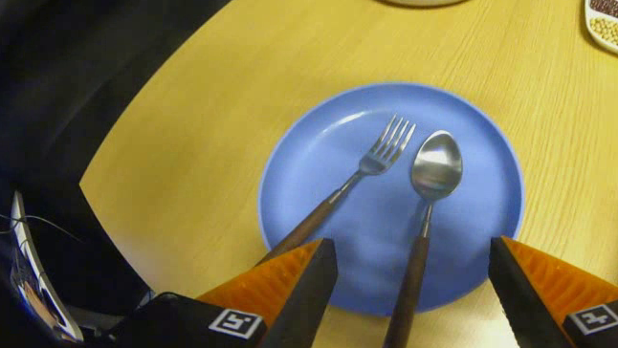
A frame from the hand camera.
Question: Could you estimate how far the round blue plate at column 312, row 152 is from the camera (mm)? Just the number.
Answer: 271

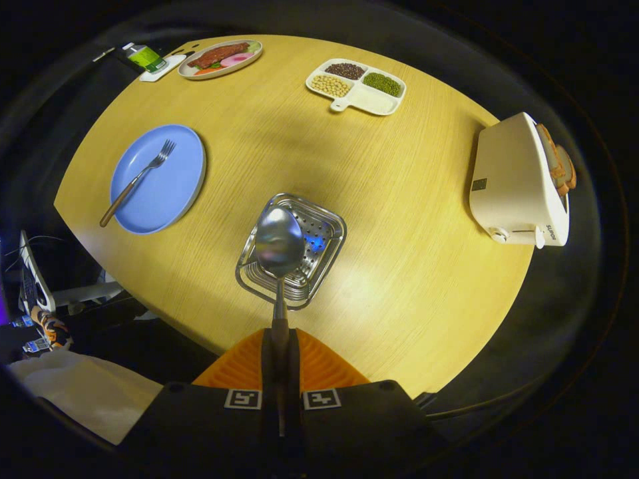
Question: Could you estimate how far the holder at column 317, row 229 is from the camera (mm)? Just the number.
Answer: 250

